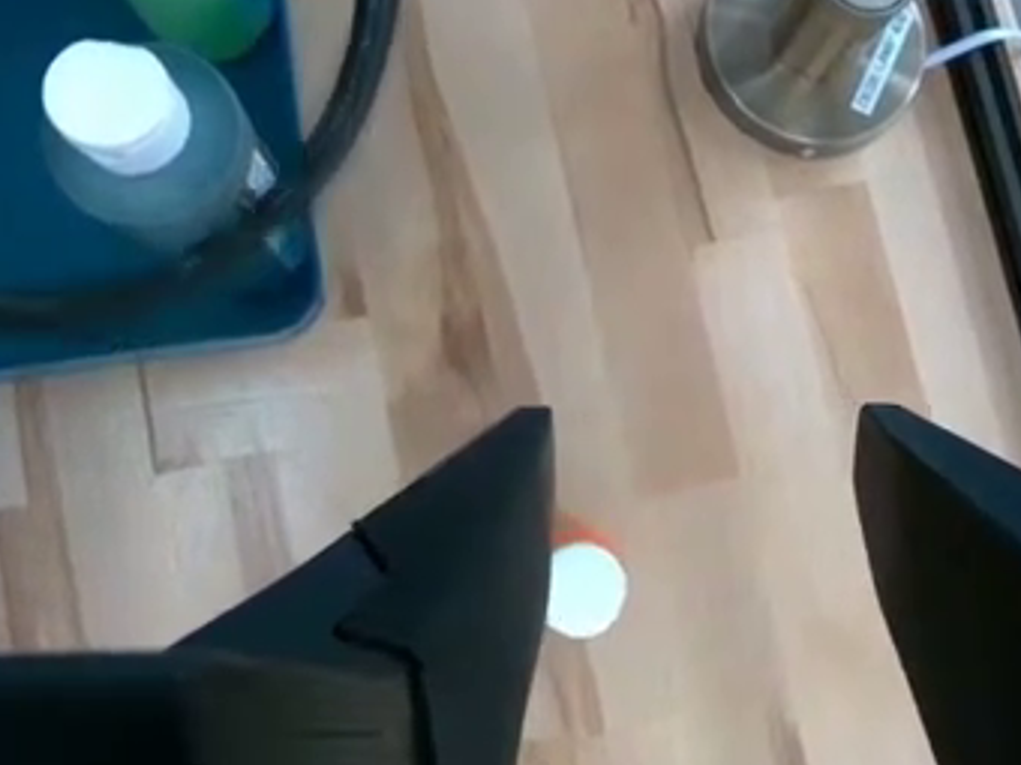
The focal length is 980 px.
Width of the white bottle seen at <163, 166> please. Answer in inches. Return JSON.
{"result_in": 1.8}
